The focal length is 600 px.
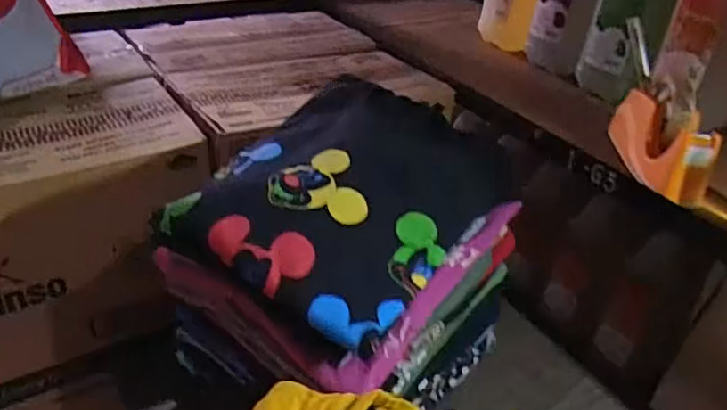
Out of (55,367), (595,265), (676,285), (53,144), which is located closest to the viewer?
(53,144)

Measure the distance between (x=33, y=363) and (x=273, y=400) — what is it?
0.546m

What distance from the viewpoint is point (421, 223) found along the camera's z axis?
0.557 metres

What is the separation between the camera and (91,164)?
682mm

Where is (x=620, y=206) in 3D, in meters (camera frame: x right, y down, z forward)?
(0.444, 0.002, 1.033)

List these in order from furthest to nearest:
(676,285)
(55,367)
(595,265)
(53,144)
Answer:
(595,265) → (676,285) → (55,367) → (53,144)

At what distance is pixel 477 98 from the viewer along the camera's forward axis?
37.03 inches

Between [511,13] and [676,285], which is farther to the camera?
[511,13]

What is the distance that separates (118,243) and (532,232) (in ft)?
2.466

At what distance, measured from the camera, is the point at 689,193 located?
71.1cm

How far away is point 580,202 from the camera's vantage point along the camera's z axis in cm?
108.5

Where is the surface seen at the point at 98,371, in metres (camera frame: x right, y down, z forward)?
(-0.366, 0.229, 0.826)

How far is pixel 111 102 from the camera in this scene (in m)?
0.797

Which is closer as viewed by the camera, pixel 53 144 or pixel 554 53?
pixel 53 144

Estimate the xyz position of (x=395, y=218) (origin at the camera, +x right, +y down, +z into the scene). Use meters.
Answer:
(0.029, 0.013, 0.556)

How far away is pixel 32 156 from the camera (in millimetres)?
688

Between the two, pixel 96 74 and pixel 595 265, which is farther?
pixel 595 265

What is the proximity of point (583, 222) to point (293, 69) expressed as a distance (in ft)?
1.917

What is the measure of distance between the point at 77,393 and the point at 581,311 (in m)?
0.851

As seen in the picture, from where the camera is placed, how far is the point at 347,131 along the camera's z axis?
0.640 m

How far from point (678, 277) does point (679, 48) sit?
368 mm

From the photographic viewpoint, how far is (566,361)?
86.2 centimetres

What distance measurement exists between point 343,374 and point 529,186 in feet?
2.441
